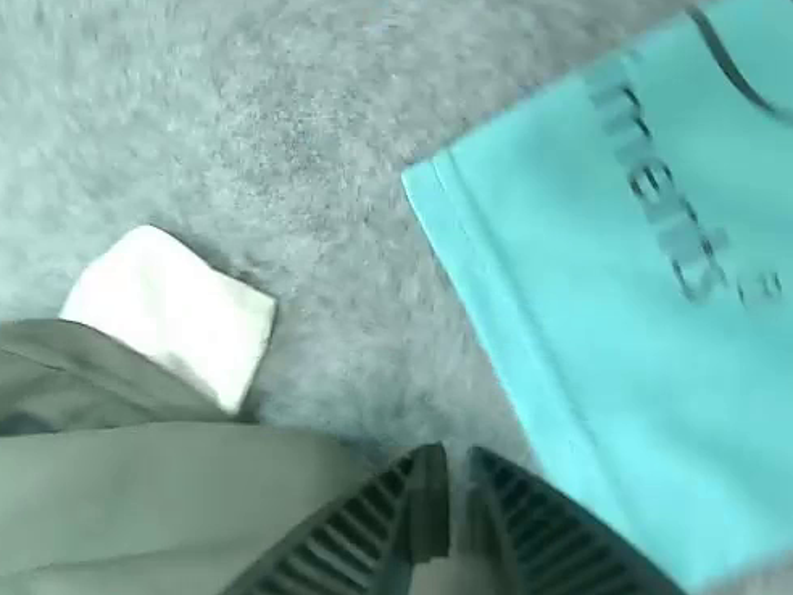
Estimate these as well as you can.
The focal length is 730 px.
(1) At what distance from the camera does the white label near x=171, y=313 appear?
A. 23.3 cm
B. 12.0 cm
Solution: A. 23.3 cm
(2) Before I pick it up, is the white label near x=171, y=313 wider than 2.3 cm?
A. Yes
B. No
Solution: A. Yes
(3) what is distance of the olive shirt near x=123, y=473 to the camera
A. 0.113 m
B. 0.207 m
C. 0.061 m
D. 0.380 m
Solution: B. 0.207 m
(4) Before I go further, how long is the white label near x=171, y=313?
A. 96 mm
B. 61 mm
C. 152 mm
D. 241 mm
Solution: B. 61 mm
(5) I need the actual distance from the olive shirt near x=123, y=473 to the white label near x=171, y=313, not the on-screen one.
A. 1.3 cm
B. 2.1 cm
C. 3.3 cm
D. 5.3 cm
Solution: D. 5.3 cm
